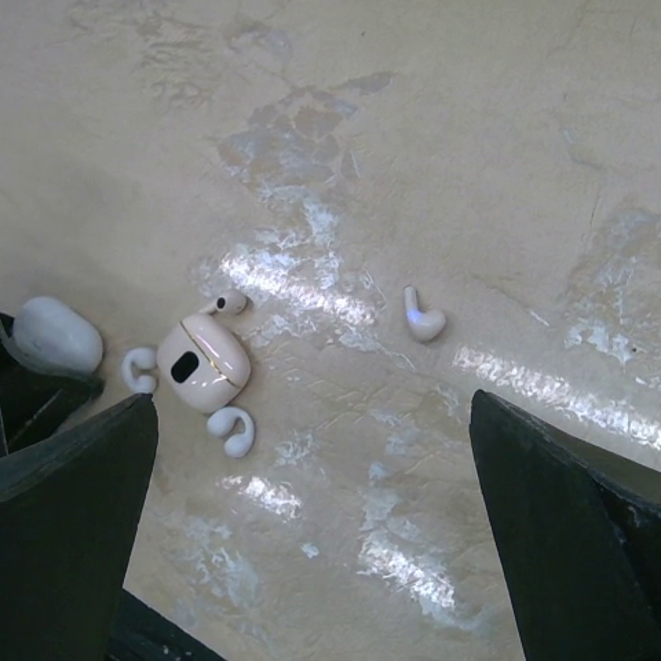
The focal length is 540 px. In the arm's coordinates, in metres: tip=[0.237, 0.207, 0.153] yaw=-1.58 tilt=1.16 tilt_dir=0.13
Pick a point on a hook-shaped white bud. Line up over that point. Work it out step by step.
Hook-shaped white bud: pixel (226, 426)
Going straight down, the gripper lands at: (398, 441)
Offset right in the picture ~ -0.092 m
Offset up in the picture ~ 0.010 m
Picture right, in the arm's axes = (cos(yaw), sin(yaw)) = (cos(-1.58), sin(-1.58)) = (-0.009, -1.000)
Picture up, in the arm's axes = (-sin(yaw), cos(yaw)) = (1.000, -0.009)
Move = offset right * picture right + offset up * picture up = -0.092 * (-0.009, -1.000) + 0.010 * (1.000, -0.009) = (0.011, 0.092) m
Target = tip + move = (0.237, 0.207) + (0.011, 0.092) = (0.248, 0.299) m
Distance to move = sqrt(0.011**2 + 0.092**2) = 0.093 m
Lined up before the move (within 0.02 m)? 0.093 >= 0.02, so no
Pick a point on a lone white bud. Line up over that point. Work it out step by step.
Lone white bud: pixel (423, 317)
Going straight down, the gripper lands at: (398, 441)
Offset right in the picture ~ 0.017 m
Offset up in the picture ~ 0.060 m
Picture right, in the arm's axes = (cos(yaw), sin(yaw)) = (cos(-1.58), sin(-1.58)) = (-0.009, -1.000)
Picture up, in the arm's axes = (-sin(yaw), cos(yaw)) = (1.000, -0.009)
Move = offset right * picture right + offset up * picture up = 0.017 * (-0.009, -1.000) + 0.060 * (1.000, -0.009) = (0.060, -0.018) m
Target = tip + move = (0.237, 0.207) + (0.060, -0.018) = (0.297, 0.189) m
Distance to move = sqrt(0.060**2 + (-0.018)**2) = 0.063 m
Lined up before the move (within 0.02 m)? 0.063 >= 0.02, so no
